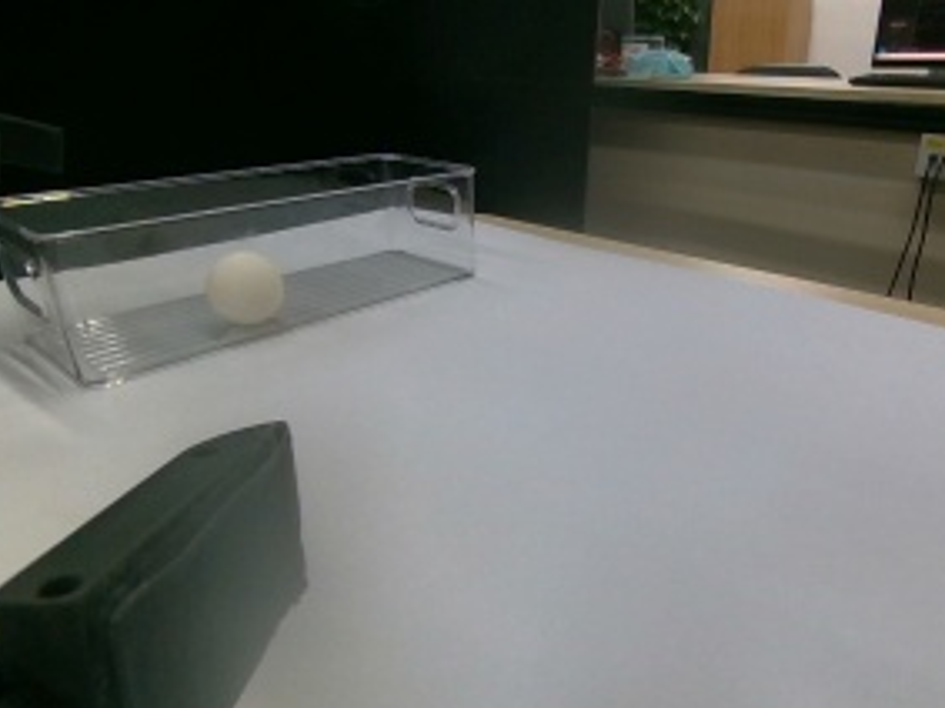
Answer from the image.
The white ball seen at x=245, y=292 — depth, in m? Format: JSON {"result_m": 0.379}
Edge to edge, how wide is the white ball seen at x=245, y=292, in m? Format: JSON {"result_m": 0.036}
